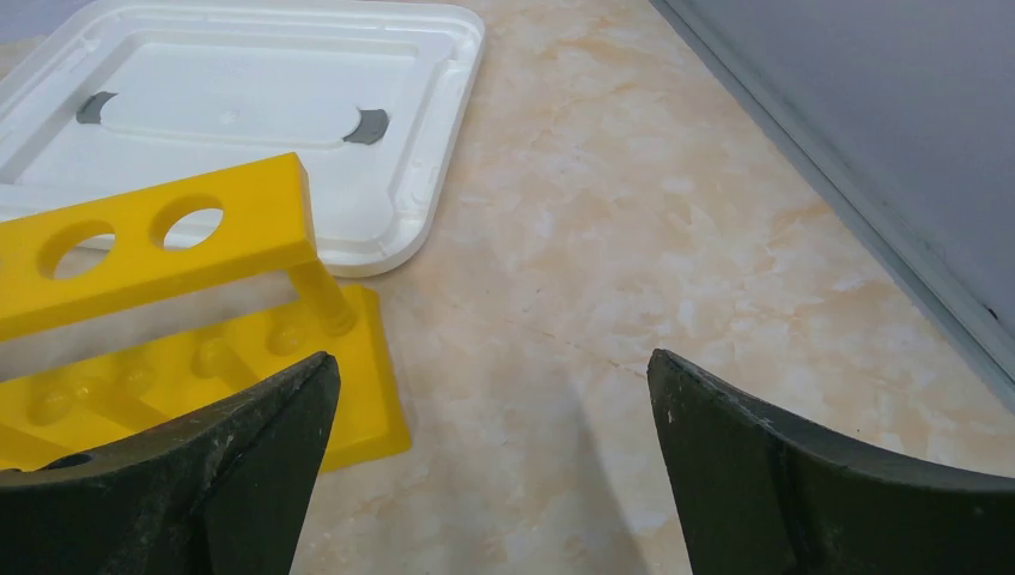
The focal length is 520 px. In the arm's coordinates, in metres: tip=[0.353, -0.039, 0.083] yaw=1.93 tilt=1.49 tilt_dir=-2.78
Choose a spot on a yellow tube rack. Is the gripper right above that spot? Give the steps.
Yellow tube rack: pixel (139, 388)
Where the gripper would land: (507, 445)
Gap right in the picture ≈ -0.151 m
Gap up in the picture ≈ 0.021 m
Picture right, in the arm's axes = (cos(yaw), sin(yaw)) = (cos(1.93), sin(1.93)) = (-0.352, 0.936)
Picture up, in the arm's axes = (-sin(yaw), cos(yaw)) = (-0.936, -0.352)
Move = gap right × picture right + gap up × picture up = -0.151 × (-0.352, 0.936) + 0.021 × (-0.936, -0.352) = (0.033, -0.149) m
Goal = tip + move = (0.353, -0.039) + (0.033, -0.149) = (0.386, -0.188) m
Length of the move = √(0.033² + (-0.149)²) = 0.153 m
Lined up (within 0.02 m)? 0.153 ≥ 0.02, so no
